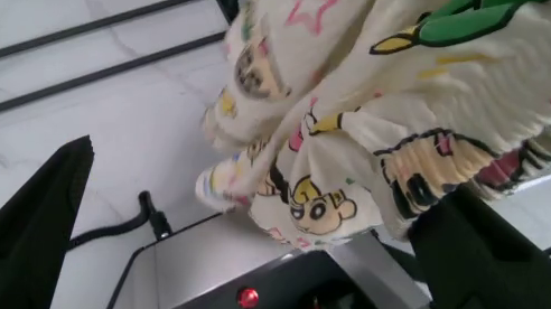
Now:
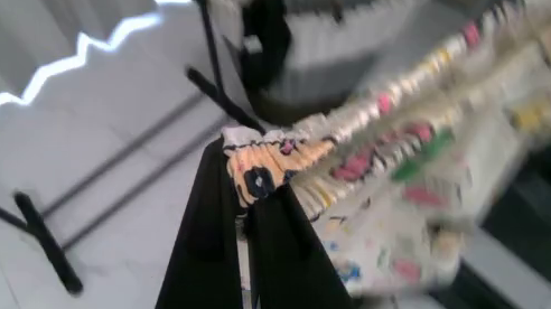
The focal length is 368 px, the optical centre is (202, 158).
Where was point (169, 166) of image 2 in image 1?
[136, 65]
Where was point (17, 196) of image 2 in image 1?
out of view
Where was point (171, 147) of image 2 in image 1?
[148, 43]
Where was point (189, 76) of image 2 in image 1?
out of view
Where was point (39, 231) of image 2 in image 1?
out of view
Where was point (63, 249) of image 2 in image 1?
out of view
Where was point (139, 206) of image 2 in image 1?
[80, 100]
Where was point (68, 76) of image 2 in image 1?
out of view
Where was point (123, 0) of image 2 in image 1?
out of view
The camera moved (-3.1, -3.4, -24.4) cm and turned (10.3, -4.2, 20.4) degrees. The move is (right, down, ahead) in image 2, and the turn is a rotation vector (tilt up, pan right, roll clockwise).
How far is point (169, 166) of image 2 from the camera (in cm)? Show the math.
In image 1: (136, 65)
Lens distortion: small
With the camera's turn undone = (136, 65) rotated by (-10.3, 4.2, -20.4) degrees = (148, 155)
Parallax in x = 148 - 169 = -21 px
Pixels from centre = 148 - 202 = -54 px
Depth = (focal length * move right - pixels from centre * move ahead) / parallax = (368 * (-3.1) - (-54) * (-24.4)) / (-21) = (-1140.8 - 1317.6) / (-21) = -2458.4 / (-21) = 117.1 cm
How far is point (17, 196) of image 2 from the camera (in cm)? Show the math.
In image 1: out of view, so can't triangulate
Depth by eye ≈ 115.7 cm
